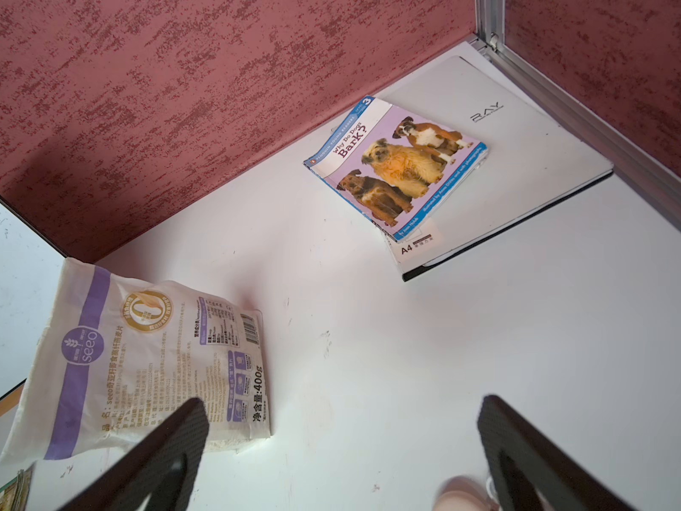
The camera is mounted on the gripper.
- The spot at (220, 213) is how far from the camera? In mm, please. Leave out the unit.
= 565
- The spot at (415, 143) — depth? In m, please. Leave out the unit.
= 0.386
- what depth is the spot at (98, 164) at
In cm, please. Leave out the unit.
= 55.9
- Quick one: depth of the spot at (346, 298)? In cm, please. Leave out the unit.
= 36.2
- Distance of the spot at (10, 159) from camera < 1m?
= Yes.
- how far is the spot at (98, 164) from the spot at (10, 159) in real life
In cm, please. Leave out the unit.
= 13.4
